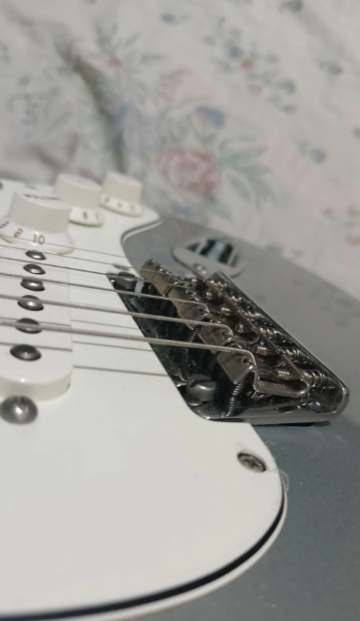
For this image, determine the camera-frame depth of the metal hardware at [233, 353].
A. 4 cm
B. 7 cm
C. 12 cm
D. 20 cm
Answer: D
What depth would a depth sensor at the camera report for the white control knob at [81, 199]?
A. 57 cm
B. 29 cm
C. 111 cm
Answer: B
